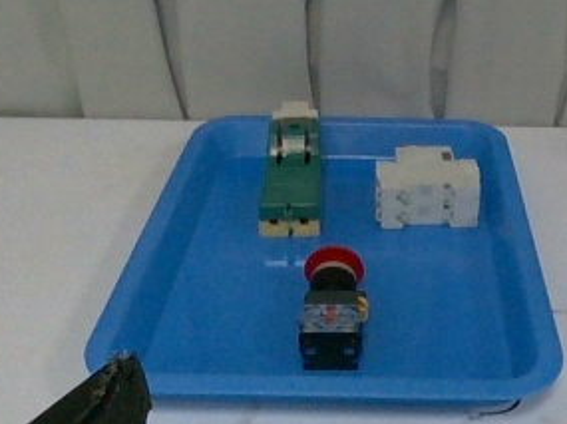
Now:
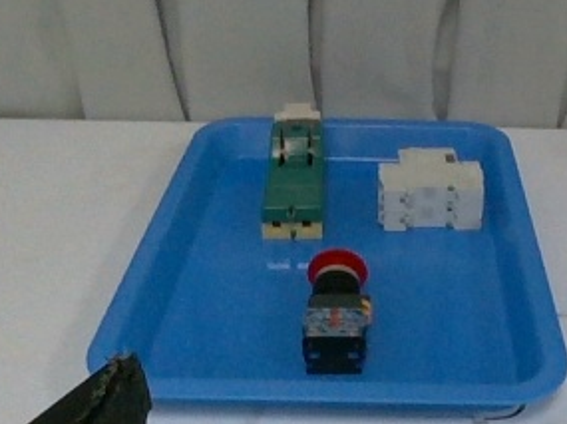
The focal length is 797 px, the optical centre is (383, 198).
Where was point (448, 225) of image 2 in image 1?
[445, 223]
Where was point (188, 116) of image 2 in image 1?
[186, 115]
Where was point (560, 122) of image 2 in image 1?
[556, 120]
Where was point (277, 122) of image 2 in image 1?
[275, 120]
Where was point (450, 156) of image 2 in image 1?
[447, 154]
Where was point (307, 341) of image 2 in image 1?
[303, 337]
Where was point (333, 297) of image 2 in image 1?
[329, 294]
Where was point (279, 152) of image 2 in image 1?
[277, 150]
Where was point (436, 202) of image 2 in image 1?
[433, 199]
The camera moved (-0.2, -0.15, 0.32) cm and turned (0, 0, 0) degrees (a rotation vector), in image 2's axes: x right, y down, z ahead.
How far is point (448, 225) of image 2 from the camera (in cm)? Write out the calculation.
Same point in image 1: (445, 223)
Lens distortion: small
Corrected for the turn = (445, 223) rotated by (0, 0, 0) degrees = (445, 223)
Disparity in x = 445 - 448 = -3 px, too small to triangulate
Estimated depth: about 59.3 cm
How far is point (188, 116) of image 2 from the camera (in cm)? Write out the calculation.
Same point in image 1: (186, 115)
Lens distortion: small
Corrected for the turn = (186, 115) rotated by (0, 0, 0) degrees = (186, 115)
Disparity in x = 186 - 188 = -2 px, too small to triangulate
Estimated depth: about 72.0 cm
